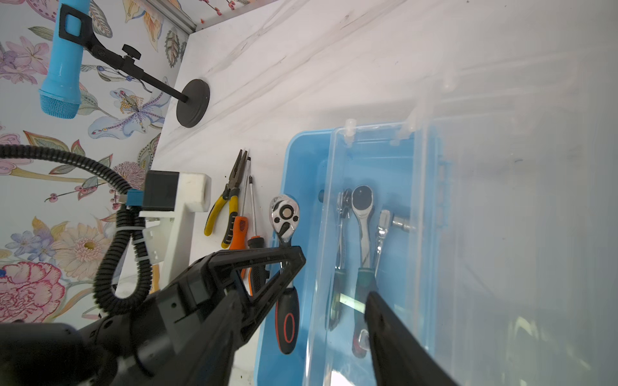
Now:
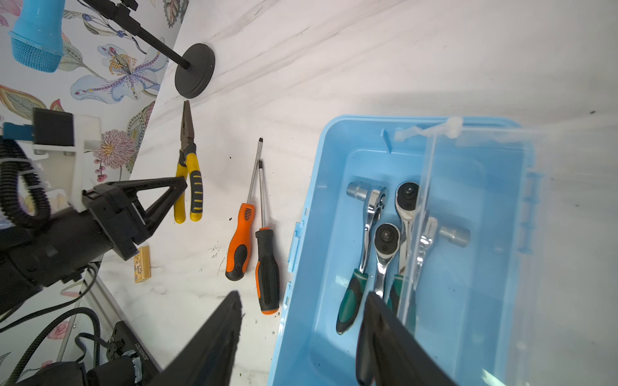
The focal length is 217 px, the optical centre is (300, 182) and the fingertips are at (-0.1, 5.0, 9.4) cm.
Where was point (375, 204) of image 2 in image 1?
[342, 205]
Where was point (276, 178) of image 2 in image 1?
[265, 191]
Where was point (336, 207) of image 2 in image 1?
[311, 213]
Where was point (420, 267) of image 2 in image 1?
[379, 255]
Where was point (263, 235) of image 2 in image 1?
[253, 243]
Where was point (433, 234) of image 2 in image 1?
[387, 224]
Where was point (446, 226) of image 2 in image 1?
[397, 216]
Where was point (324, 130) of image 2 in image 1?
[288, 146]
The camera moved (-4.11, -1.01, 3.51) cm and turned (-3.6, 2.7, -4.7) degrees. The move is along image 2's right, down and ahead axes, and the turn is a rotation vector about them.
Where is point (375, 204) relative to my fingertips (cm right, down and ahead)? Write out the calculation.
In image 1: (342, 205)
Lens distortion: small
With the camera's turn undone = (342, 205) rotated by (3.6, -2.7, 4.7) degrees = (330, 194)
Parallax in x = 330 - 375 = -45 px
Pixels from centre = 330 - 300 = 30 px
Depth = (focal length * move right - pixels from centre * move ahead) / parallax = (217 * (-4.11) - 30 * 3.51) / (-45) = (-891.87 - 105.3) / (-45) = -997.17 / (-45) = 22.2 cm
Right of the camera: about 7.7 cm
Down from the camera: about 2.0 cm
Offset = (right, down, depth) - fingertips = (7.7, 2.0, 22.2) - (-0.1, 5.0, 9.4) = (7.8, -3.0, 12.8) cm
If I closed now, would that point be between the fingertips? no
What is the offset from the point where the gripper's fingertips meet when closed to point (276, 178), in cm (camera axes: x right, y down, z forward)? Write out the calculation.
In image 1: (265, 191)
Lens distortion: small
With the camera's turn undone = (265, 191) rotated by (3.6, -2.7, 4.7) degrees = (254, 174)
Parallax in x = 254 - 276 = -22 px
Pixels from centre = 254 - 300 = -46 px
Depth = (focal length * move right - pixels from centre * move ahead) / parallax = (217 * (-4.11) - (-46) * 3.51) / (-22) = (-891.87 - (-161.46)) / (-22) = -730.41 / (-22) = 33.2 cm
Right of the camera = (x - centre x) * depth / focal length = (276 - 300) * 33.2 / 217 = -3.7 cm
Down from the camera = (y - centre y) * depth / focal length = (178 - 182) * 33.2 / 217 = -0.6 cm
Offset = (right, down, depth) - fingertips = (-3.7, -0.6, 33.2) - (-0.1, 5.0, 9.4) = (-3.6, -5.6, 23.8) cm
If I closed now, would that point be between the fingertips? no
